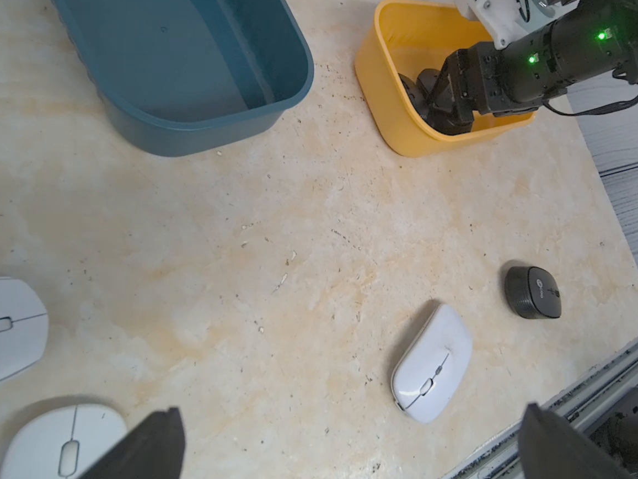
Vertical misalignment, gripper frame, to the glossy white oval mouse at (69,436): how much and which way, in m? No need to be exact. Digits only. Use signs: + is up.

-0.10

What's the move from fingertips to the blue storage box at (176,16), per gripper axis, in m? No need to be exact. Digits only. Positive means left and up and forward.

0.14, 0.08, 0.30

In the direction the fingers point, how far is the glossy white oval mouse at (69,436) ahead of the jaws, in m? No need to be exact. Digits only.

0.06

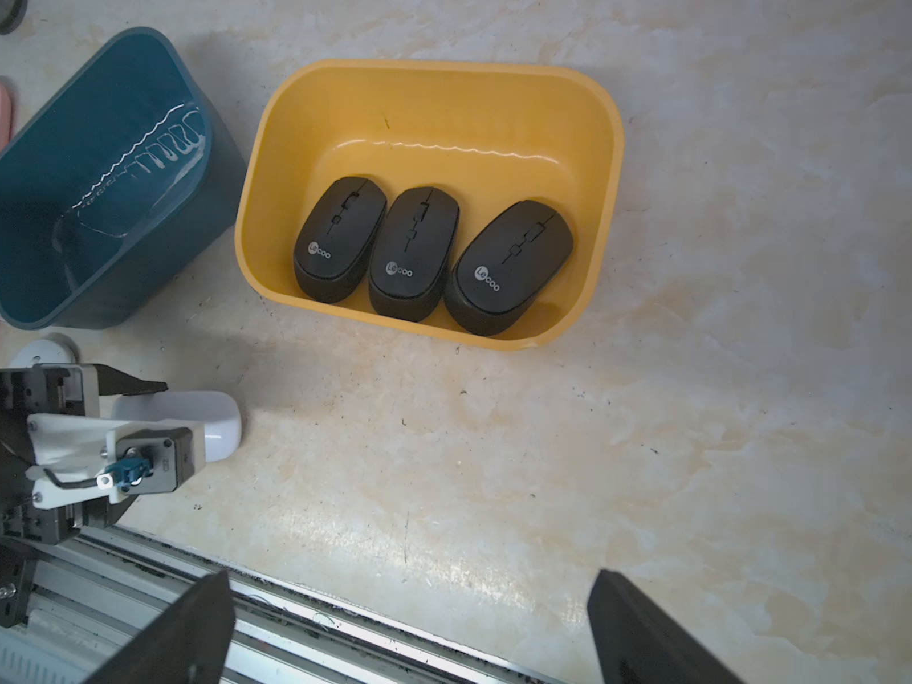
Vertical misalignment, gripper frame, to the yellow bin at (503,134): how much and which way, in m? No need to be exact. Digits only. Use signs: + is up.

0.10

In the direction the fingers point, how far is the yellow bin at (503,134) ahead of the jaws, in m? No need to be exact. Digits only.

0.26

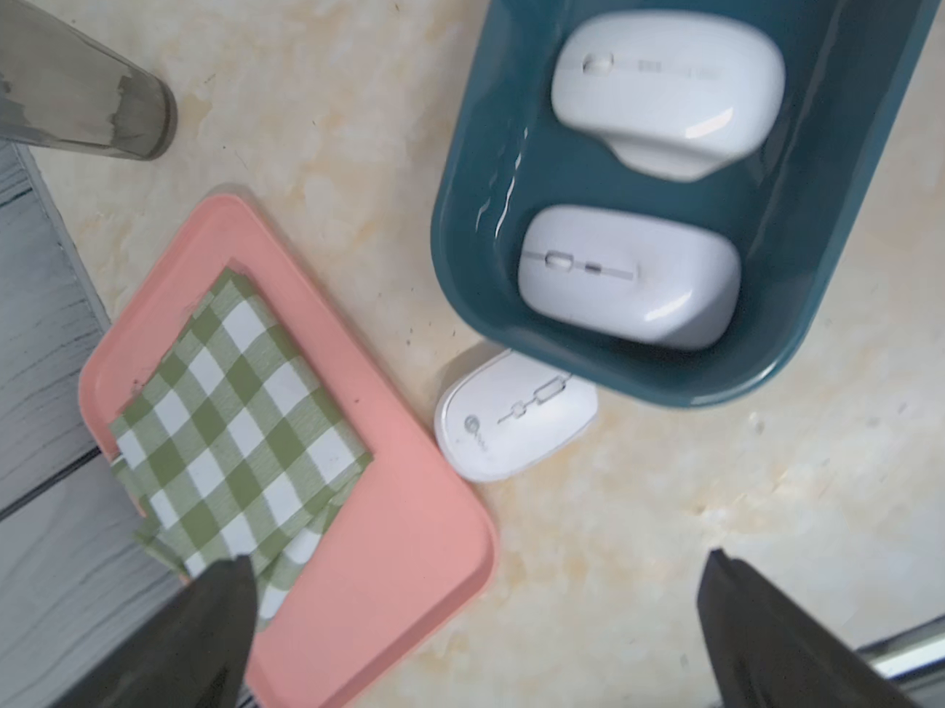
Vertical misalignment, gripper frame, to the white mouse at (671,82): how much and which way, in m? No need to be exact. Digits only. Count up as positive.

0.07

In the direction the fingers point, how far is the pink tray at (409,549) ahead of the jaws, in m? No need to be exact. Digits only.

0.14

